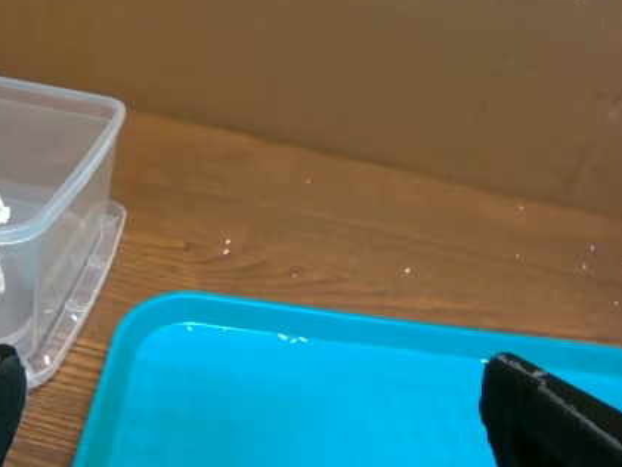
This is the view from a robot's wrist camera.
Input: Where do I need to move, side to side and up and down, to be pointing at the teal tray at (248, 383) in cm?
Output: Adjust 0.3 cm left and 14.6 cm down.
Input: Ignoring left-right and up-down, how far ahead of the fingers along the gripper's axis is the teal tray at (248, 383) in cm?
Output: Around 13.4 cm forward.
